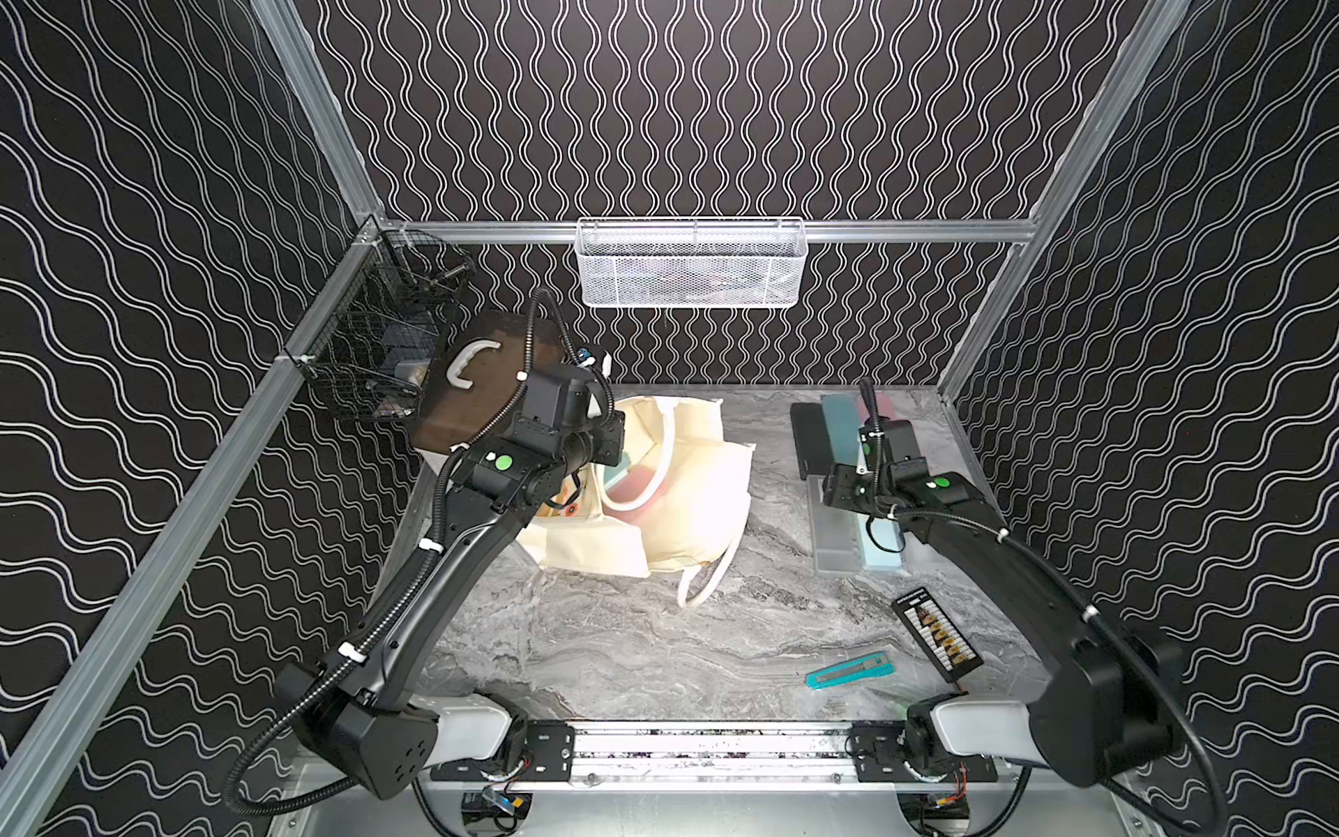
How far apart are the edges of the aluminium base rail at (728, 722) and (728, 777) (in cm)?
7.0
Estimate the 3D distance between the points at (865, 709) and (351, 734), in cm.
71.1
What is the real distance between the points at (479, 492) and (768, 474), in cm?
71.8
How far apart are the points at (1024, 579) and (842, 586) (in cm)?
46.0
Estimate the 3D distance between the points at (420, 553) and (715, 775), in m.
0.564
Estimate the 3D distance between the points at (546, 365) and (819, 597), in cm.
64.2
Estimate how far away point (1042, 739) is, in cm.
46.4
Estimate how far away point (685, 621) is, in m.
0.886
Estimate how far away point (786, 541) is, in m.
0.980
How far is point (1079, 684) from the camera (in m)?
0.413
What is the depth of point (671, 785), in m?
0.748
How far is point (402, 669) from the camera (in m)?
0.412
